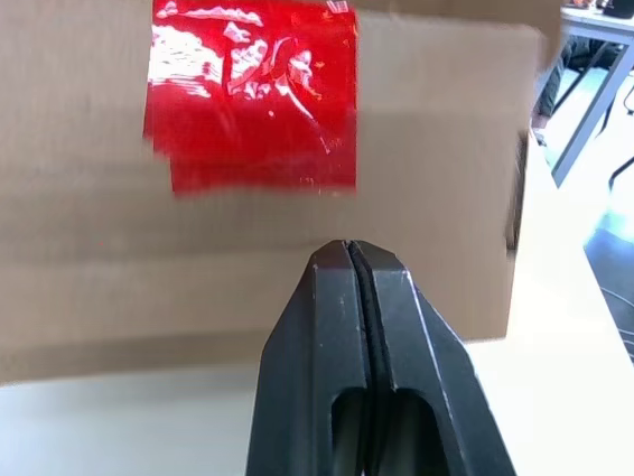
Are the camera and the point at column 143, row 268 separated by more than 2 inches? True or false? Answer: True.
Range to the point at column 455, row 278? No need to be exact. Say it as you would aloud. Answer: Five inches.
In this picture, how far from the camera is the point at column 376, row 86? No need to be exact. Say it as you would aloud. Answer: Four inches.
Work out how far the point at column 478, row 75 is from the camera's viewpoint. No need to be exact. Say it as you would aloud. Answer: Four inches.
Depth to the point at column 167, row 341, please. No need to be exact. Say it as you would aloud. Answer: Four inches.
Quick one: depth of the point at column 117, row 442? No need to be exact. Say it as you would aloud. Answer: Five inches.
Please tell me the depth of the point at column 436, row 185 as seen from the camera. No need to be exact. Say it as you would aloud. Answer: Four inches.
